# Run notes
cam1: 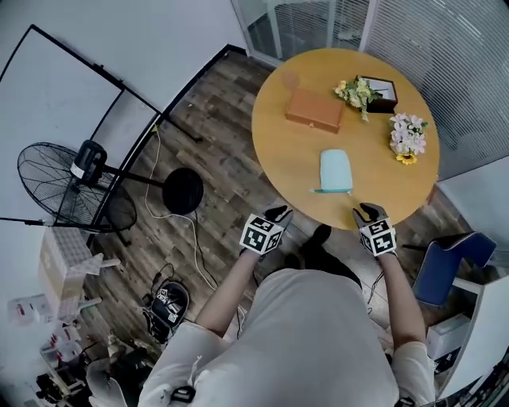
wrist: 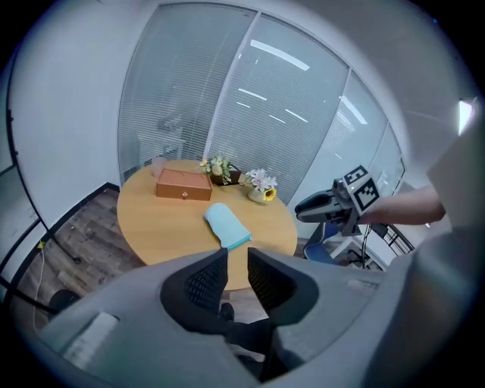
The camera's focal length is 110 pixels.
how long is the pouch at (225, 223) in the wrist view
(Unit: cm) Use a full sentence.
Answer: End to end, the pouch at (225, 223) in the wrist view spans about 18.9 cm.
